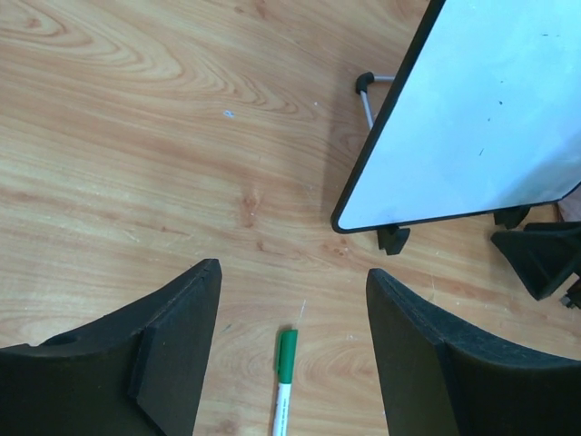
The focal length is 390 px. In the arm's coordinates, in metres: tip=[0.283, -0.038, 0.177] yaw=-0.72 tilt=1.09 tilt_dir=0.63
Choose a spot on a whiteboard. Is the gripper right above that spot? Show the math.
Whiteboard: pixel (536, 82)
Spot straight below the gripper: (209, 278)
Error right in the picture: about 0.181 m
Error up in the picture: about 0.132 m
Picture right, in the arm's axes = (cos(yaw), sin(yaw)) = (cos(-0.72), sin(-0.72)) = (0.752, -0.659)
Picture up, in the arm's axes = (-sin(yaw), cos(yaw)) = (0.659, 0.752)
Move = error right * picture right + error up * picture up = 0.181 * (0.752, -0.659) + 0.132 * (0.659, 0.752) = (0.223, -0.020) m
Goal = tip + move = (0.283, -0.038) + (0.223, -0.020) = (0.506, -0.058) m
Length of the move = sqrt(0.223^2 + (-0.020)^2) = 0.224 m
Lined up (within 0.02 m)? 0.224 >= 0.02, so no
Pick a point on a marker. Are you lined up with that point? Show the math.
Marker: pixel (288, 338)
Spot straight below the gripper: (209, 278)
Error right in the picture: about 0.064 m
Error up in the picture: about -0.045 m
Picture right, in the arm's axes = (cos(yaw), sin(yaw)) = (cos(-0.72), sin(-0.72)) = (0.752, -0.659)
Picture up, in the arm's axes = (-sin(yaw), cos(yaw)) = (0.659, 0.752)
Move = error right * picture right + error up * picture up = 0.064 * (0.752, -0.659) + (-0.045) * (0.659, 0.752) = (0.018, -0.076) m
Goal = tip + move = (0.283, -0.038) + (0.018, -0.076) = (0.301, -0.114) m
Length of the move = sqrt(0.018^2 + (-0.076)^2) = 0.078 m
Lined up (within 0.02 m)? 0.078 >= 0.02, so no
